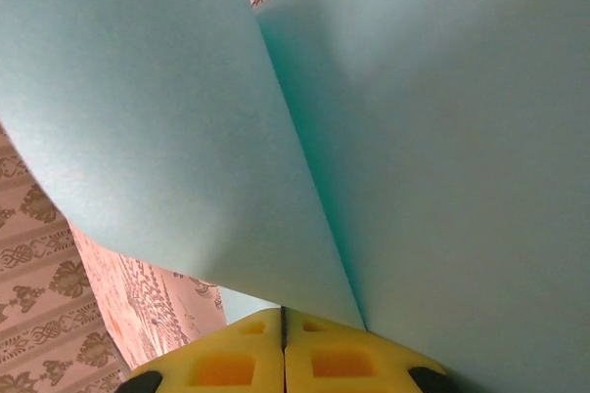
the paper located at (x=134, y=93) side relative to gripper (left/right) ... Left.
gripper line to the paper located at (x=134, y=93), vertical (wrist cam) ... Up by 6.0 cm.
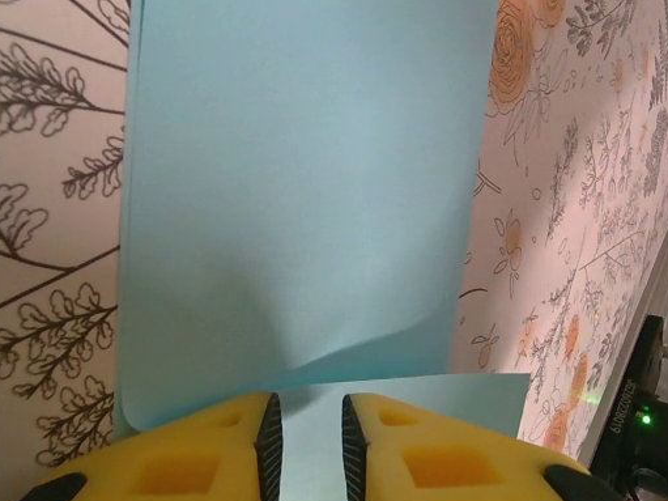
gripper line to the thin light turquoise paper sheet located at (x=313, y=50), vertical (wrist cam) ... Up by 6.0 cm.
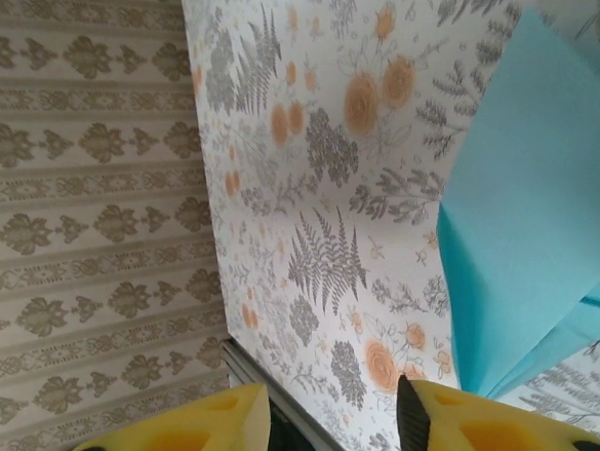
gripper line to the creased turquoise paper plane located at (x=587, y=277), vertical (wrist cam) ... Up by 0.5 cm.
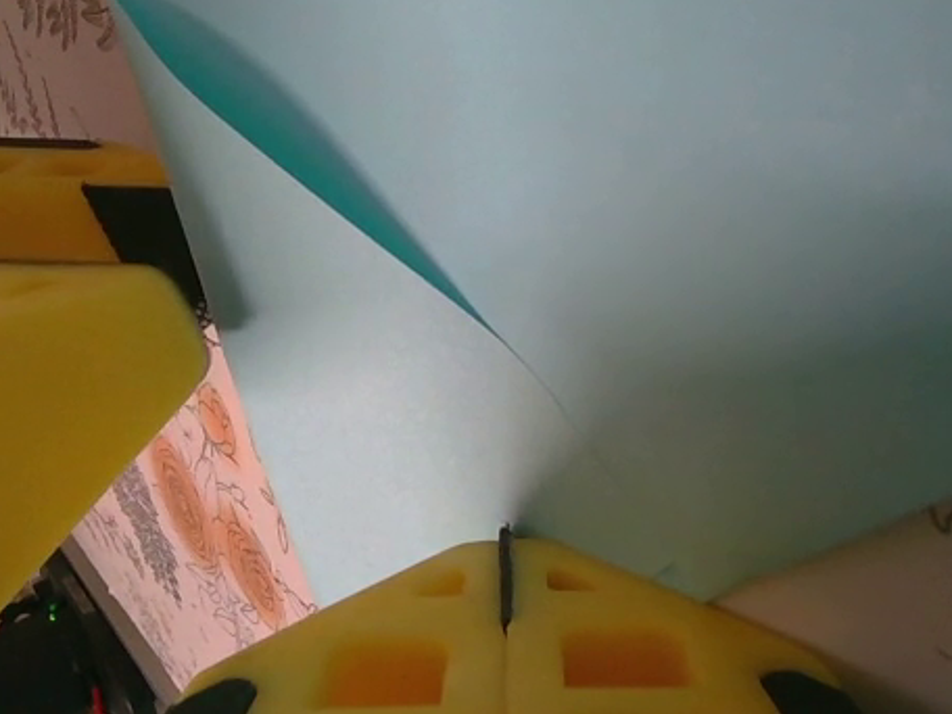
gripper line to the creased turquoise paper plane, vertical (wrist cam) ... Up by 5.4 cm.
